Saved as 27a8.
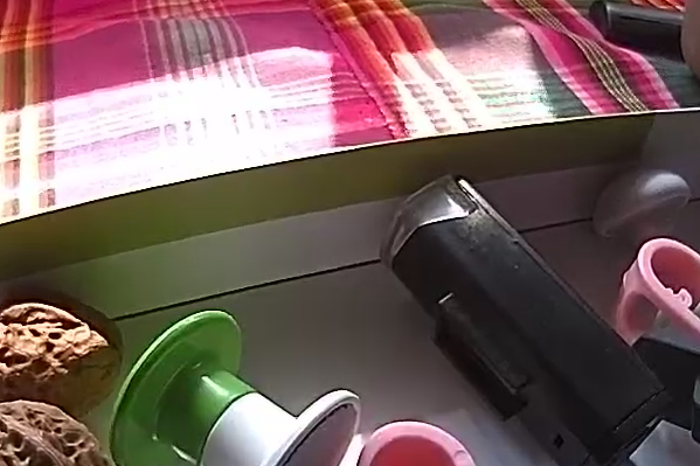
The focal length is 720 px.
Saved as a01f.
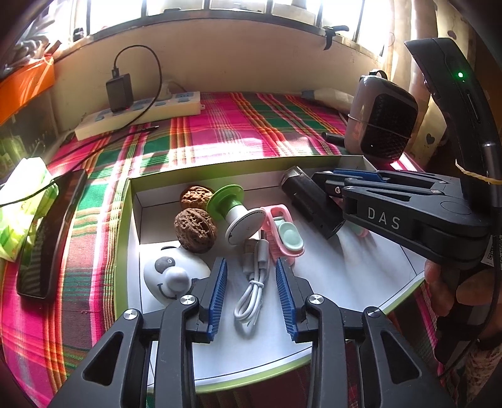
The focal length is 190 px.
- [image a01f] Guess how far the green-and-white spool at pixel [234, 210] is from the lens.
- 132mm.
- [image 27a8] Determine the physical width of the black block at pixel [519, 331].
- 26mm.
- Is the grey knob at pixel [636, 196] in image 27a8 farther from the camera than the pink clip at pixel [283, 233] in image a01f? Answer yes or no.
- Yes.
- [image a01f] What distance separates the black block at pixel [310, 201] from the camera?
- 151mm.
